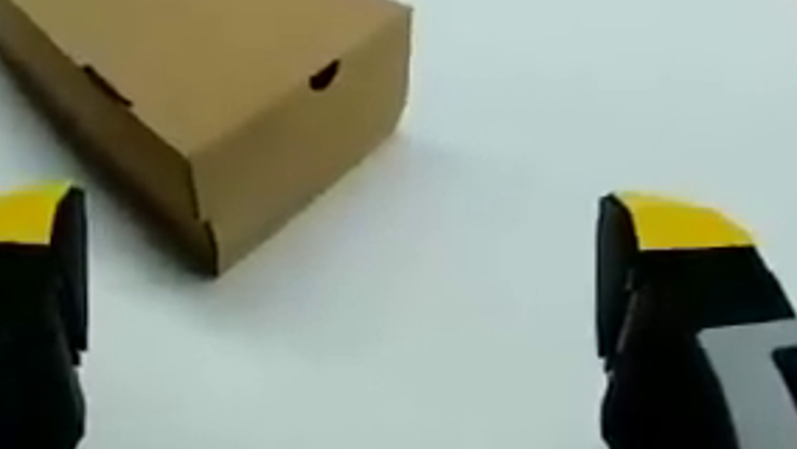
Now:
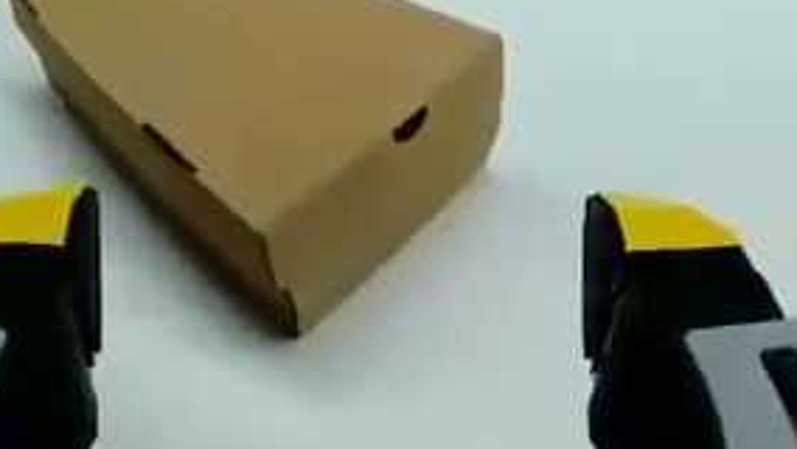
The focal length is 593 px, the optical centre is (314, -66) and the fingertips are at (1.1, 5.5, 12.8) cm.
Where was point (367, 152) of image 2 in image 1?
[286, 94]
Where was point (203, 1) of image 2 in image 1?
out of view
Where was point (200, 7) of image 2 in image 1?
out of view
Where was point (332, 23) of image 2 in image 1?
out of view
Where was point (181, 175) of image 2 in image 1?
[114, 109]
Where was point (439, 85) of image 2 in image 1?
[353, 47]
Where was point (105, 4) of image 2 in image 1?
out of view
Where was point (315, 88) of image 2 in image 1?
[241, 41]
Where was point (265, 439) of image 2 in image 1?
[184, 372]
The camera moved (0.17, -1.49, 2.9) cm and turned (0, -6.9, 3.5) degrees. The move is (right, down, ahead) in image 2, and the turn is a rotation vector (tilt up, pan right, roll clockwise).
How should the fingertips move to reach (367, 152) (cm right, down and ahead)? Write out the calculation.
Match in image 1: (286, 94)
Lens distortion: too large to triangulate
Depth by eye ≈ 22.1 cm
Right of the camera ≈ 2.1 cm
Down from the camera ≈ 8.6 cm
Offset = (right, down, depth) − fingertips = (2.1, 8.6, 22.1) − (1.1, 5.5, 12.8) = (1.0, 3.1, 9.3) cm
Would the fingertips close on that exact spot? no
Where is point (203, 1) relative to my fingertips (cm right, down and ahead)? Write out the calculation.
Match in image 1: out of view, so can't triangulate
Depth by eye ≈ 34.2 cm
Right of the camera = (x − centre x) × depth ÷ focal length = (203 − 314) × 34.2 ÷ 593 = -6.4 cm
Down from the camera = (y − centre y) × depth ÷ focal length = (1 − (-66)) × 34.2 ÷ 593 = 3.9 cm
Offset = (right, down, depth) − fingertips = (-6.4, 3.9, 34.2) − (1.1, 5.5, 12.8) = (-7.5, -1.6, 21.4) cm
Would the fingertips close on that exact spot? no
